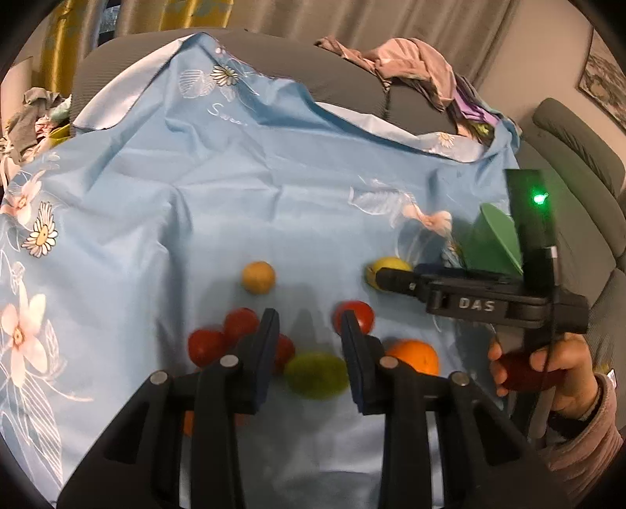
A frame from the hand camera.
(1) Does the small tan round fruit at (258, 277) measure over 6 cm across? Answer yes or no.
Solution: No
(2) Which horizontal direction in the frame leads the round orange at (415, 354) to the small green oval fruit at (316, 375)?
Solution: Left
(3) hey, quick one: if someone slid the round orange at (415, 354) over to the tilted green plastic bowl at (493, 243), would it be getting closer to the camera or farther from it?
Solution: Farther
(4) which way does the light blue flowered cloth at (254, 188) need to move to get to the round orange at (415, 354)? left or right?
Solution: Right
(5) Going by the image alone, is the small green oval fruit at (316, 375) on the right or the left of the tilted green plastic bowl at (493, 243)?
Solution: Left
